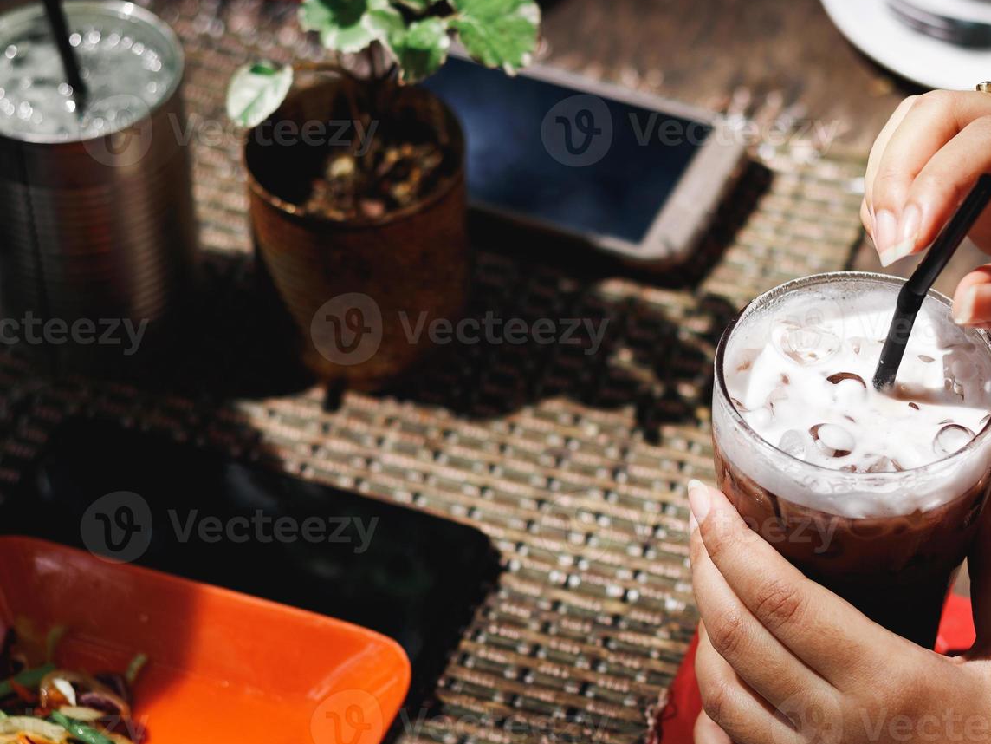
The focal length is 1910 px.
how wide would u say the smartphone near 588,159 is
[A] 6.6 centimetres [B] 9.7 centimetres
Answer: A
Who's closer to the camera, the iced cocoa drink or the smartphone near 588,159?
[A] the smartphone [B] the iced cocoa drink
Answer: B
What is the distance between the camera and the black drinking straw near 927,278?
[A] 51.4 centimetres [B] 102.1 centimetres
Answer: A
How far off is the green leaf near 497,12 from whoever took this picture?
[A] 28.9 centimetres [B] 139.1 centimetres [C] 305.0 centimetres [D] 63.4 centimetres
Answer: D
